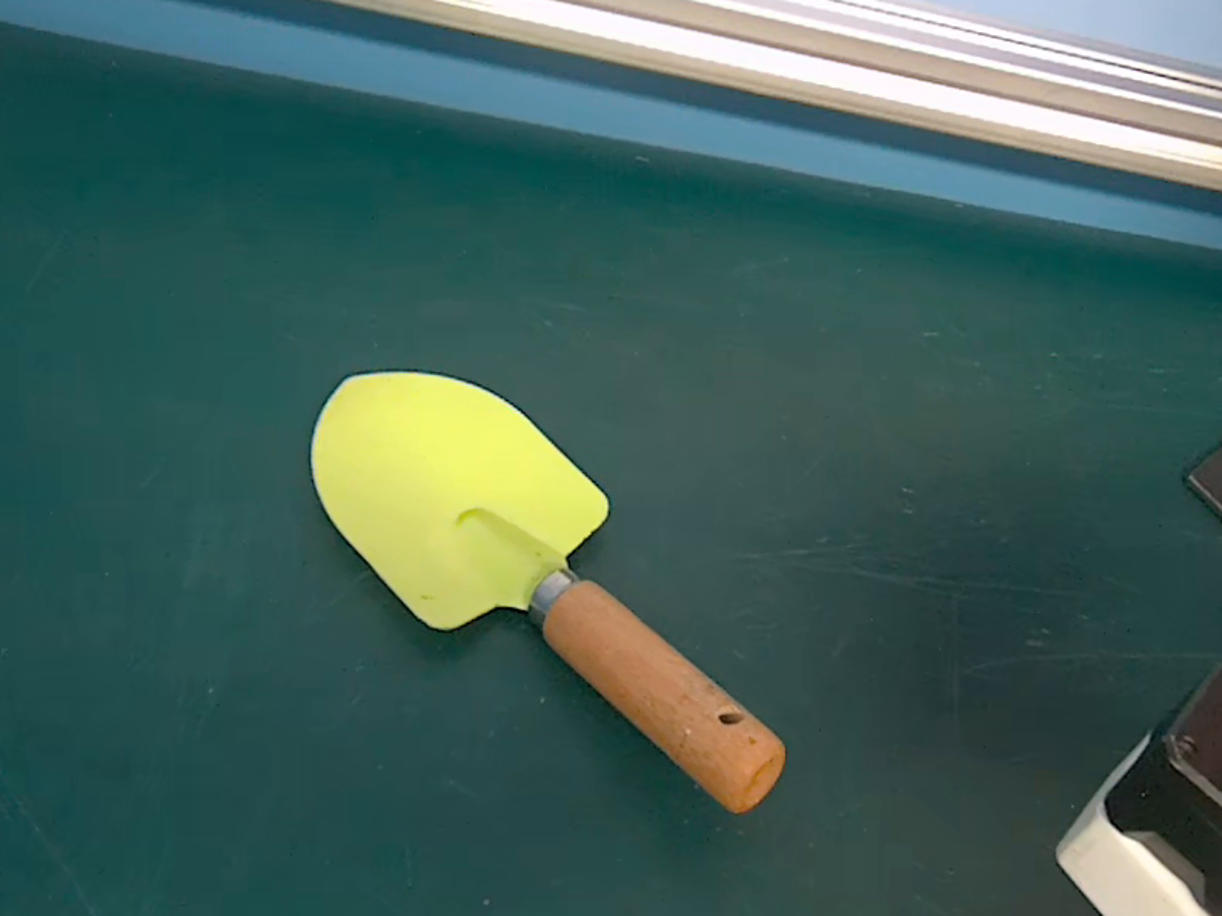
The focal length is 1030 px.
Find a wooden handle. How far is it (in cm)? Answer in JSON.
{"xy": [646, 678], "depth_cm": 28.4}
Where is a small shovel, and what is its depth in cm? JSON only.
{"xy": [461, 504], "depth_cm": 32.5}
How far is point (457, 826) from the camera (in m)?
0.280
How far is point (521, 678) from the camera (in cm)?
30.6
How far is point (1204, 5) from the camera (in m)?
0.413
